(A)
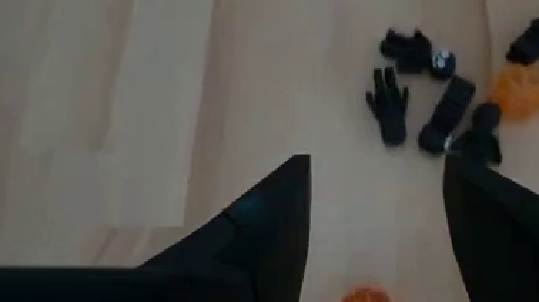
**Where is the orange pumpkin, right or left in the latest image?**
right

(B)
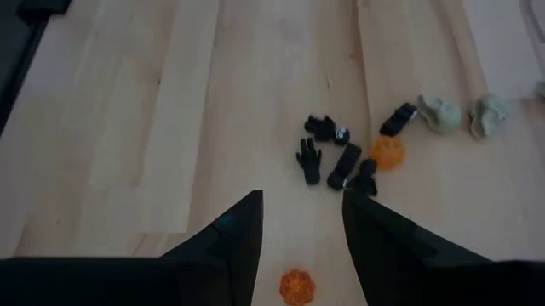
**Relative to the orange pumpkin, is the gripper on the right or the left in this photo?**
left

